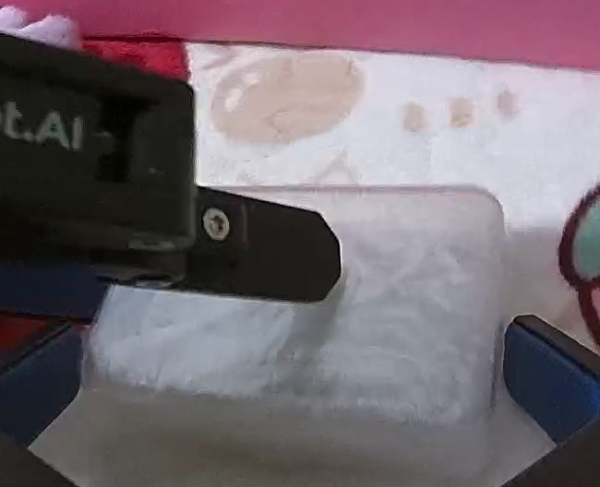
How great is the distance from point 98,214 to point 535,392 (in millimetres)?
81

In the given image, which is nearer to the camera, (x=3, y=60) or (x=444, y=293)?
(x=3, y=60)

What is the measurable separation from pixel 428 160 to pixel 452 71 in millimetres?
34

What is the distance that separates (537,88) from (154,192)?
0.477ft

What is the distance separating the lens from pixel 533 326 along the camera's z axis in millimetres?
116

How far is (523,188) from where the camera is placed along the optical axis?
167 mm

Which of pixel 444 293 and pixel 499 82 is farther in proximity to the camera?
pixel 499 82

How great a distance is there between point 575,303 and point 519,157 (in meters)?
0.04

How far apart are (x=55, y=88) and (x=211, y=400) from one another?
0.07 m

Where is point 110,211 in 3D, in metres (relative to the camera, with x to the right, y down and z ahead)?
(-0.019, -0.003, 0.067)

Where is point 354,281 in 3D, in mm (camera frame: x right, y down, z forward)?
(10, 7, 131)

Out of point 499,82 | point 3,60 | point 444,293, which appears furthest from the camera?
point 499,82

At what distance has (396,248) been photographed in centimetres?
13.2

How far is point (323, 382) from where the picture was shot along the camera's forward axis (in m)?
0.12

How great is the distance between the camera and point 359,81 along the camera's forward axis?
20.4 cm

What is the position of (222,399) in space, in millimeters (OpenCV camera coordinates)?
(-14, 29, 123)

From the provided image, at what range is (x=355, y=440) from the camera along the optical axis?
0.409 ft

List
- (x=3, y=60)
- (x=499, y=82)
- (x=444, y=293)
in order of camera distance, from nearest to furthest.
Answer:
(x=3, y=60) < (x=444, y=293) < (x=499, y=82)

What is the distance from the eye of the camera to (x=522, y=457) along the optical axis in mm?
120

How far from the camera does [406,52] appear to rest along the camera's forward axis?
0.20m

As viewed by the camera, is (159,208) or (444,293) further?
(444,293)

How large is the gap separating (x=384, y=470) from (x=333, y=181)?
0.09m

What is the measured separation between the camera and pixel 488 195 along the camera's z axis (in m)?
0.14
